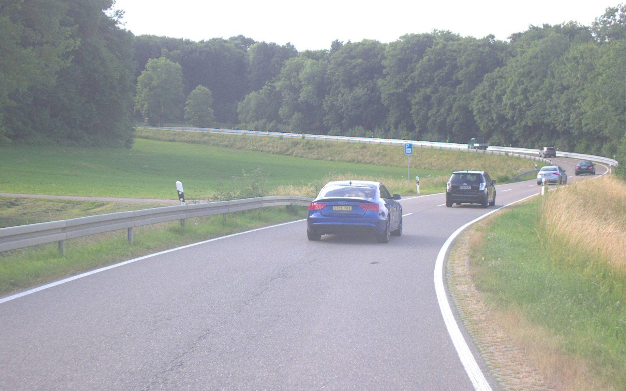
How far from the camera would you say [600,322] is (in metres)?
11.0

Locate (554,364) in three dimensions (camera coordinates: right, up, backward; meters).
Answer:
(1.98, -1.39, -9.09)

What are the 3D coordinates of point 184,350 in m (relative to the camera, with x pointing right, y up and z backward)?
(-1.08, -1.34, -9.47)

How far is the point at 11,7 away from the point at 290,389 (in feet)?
145

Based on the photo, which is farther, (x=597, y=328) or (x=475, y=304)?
(x=475, y=304)

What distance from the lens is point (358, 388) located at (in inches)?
315

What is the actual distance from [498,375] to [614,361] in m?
1.08

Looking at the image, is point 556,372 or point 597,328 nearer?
point 556,372

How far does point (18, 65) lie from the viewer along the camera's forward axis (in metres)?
47.8

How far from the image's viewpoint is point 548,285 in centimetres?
1475

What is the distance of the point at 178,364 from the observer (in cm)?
880

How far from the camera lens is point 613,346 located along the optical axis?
32.1 feet

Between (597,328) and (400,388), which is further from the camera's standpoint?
(597,328)

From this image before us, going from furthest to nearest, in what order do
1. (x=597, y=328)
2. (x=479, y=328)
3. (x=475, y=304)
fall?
1. (x=475, y=304)
2. (x=479, y=328)
3. (x=597, y=328)

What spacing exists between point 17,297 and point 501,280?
23.5 feet

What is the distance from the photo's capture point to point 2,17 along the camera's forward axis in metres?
47.3

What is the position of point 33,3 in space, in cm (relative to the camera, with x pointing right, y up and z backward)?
(-1177, 792, -4735)

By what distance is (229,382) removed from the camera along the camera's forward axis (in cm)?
817

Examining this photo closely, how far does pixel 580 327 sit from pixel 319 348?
3.15 meters

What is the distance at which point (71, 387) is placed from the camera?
7.77m

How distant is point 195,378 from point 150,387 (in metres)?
0.48

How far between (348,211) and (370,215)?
50 centimetres

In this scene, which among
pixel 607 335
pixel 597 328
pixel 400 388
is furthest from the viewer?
pixel 597 328
